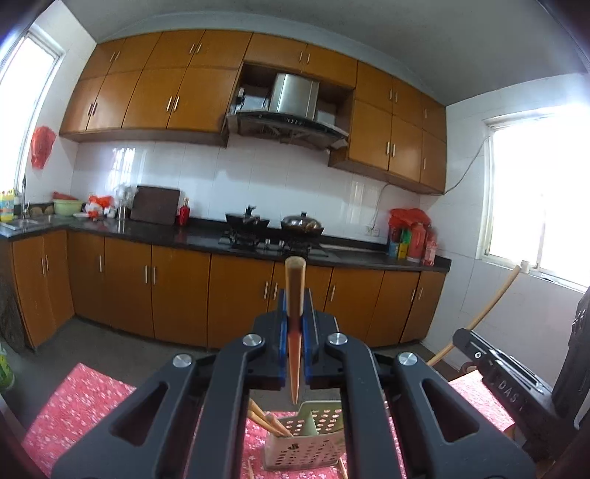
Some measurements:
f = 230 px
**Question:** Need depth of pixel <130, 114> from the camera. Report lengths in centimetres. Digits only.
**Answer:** 114

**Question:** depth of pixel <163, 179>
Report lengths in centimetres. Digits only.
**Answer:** 162

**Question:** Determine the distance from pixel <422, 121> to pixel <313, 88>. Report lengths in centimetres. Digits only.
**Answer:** 107

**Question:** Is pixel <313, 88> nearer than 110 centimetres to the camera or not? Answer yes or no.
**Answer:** no

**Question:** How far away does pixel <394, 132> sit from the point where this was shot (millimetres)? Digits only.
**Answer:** 1613

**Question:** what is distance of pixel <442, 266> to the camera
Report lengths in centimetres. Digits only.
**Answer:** 171

